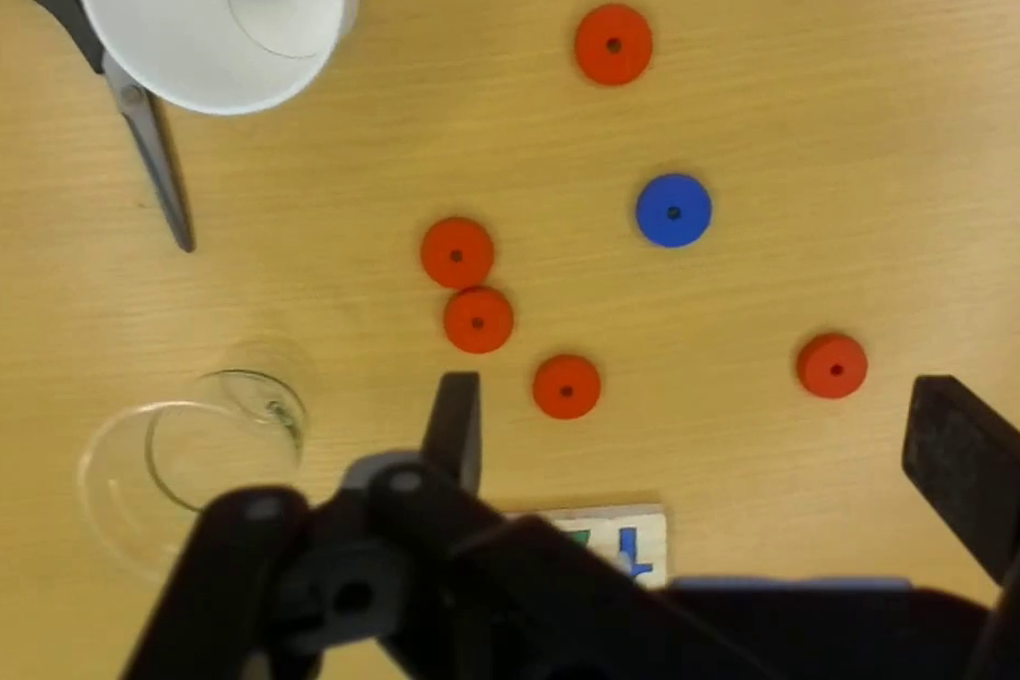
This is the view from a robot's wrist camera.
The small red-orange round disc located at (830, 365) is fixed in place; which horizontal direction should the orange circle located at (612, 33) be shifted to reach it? right
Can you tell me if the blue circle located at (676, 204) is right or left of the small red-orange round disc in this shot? left
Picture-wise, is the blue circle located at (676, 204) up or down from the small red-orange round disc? up
